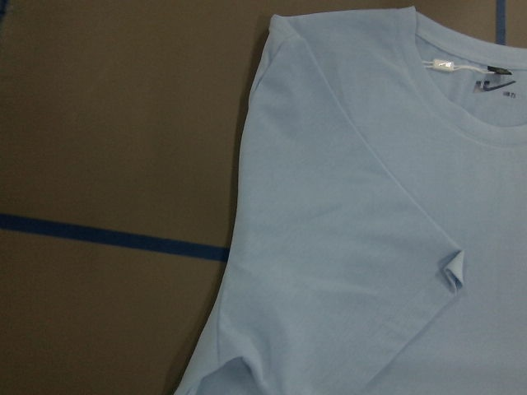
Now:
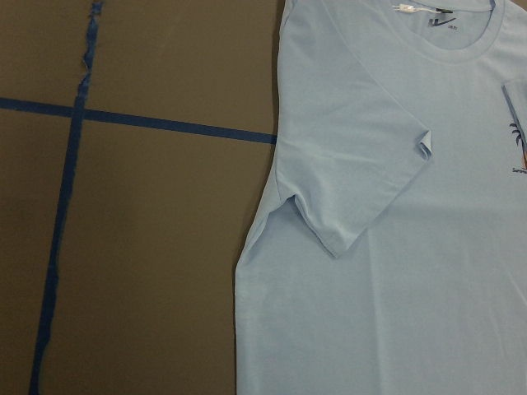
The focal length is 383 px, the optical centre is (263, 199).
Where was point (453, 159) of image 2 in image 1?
[496, 291]
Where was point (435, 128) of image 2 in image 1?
[471, 243]
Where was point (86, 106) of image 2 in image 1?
out of view
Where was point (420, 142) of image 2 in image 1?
[446, 268]
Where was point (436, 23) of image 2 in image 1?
[486, 87]
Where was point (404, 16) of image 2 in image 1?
[439, 77]
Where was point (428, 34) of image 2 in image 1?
[473, 104]
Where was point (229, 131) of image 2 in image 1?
[160, 244]
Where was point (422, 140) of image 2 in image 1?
[450, 264]
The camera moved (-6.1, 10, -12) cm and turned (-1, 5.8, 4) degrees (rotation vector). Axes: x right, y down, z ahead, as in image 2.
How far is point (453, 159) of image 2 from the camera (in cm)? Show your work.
Match in image 1: (496, 291)
Lens distortion: small
With the camera's turn undone = (496, 291) rotated by (1, -5.8, -4) degrees = (450, 265)
Parallax in y = 265 − 159 = 106 px
Pixels from centre = 265 − 199 = 66 px
Depth = (focal length × move down − pixels from centre × move ahead) ÷ parallax = (383 × 10 − 66 × (-12)) ÷ 106 = (3830 − (-792)) ÷ 106 = 4622 ÷ 106 = 43.6 cm
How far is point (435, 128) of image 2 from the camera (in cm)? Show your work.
Match in image 1: (471, 243)
Lens distortion: small
With the camera's turn undone = (471, 243) rotated by (1, -5.8, -4) degrees = (425, 222)
Parallax in y = 222 − 128 = 94 px
Pixels from centre = 222 − 199 = 23 px
Depth = (focal length × move down − pixels from centre × move ahead) ÷ parallax = (383 × 10 − 23 × (-12)) ÷ 94 = (3830 − (-276)) ÷ 94 = 4106 ÷ 94 = 43.7 cm
